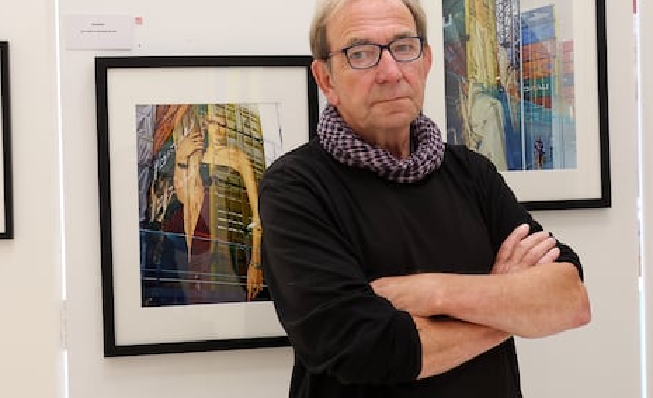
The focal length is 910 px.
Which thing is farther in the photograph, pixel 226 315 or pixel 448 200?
pixel 226 315

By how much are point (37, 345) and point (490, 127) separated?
2.15 metres

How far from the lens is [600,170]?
243 cm

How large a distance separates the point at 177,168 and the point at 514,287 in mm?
962

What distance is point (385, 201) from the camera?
181 cm

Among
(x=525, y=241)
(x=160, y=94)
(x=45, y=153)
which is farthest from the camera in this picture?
(x=45, y=153)

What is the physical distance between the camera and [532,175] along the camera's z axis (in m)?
2.40

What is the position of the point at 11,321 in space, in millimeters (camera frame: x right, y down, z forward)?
(-1208, 470, 3636)

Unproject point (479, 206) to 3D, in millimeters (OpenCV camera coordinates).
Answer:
(327, 15, 1931)

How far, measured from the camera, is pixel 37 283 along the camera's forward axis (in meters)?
3.63

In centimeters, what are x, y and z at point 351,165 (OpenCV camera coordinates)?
(5, -7, 182)

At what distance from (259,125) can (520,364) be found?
950 mm

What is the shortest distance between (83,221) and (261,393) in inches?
24.6

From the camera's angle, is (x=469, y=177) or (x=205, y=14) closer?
(x=469, y=177)

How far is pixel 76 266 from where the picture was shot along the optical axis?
2.33 m

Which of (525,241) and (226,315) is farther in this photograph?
(226,315)

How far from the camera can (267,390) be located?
237 centimetres

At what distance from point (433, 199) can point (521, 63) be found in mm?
719

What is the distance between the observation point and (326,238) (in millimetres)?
1670

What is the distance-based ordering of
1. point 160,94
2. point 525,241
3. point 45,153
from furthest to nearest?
1. point 45,153
2. point 160,94
3. point 525,241

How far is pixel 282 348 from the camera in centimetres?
236

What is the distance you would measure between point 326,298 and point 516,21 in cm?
113

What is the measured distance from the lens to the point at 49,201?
11.8 ft
